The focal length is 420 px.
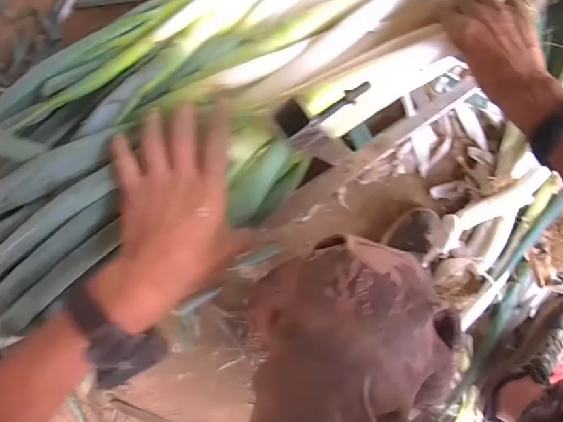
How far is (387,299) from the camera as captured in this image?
9.54 inches

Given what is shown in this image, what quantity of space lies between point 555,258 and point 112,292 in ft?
2.244

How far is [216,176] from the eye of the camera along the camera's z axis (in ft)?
1.125

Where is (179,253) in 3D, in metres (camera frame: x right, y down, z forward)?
(-0.076, 0.032, 0.308)

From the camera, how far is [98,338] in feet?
0.849

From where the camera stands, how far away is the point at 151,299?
286 mm

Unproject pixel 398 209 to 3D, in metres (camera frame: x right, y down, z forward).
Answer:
(0.206, -0.003, 0.713)

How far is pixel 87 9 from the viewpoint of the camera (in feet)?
2.855

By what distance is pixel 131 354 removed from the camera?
0.304 metres

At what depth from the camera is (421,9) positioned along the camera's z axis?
1.374ft

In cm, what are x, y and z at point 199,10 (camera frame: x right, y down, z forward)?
(-8.4, -22.7, 42.5)

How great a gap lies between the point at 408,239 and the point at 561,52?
17.30 inches

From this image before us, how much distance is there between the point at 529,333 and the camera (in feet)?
2.067

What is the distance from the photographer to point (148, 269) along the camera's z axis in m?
0.288

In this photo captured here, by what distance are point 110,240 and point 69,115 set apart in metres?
0.168
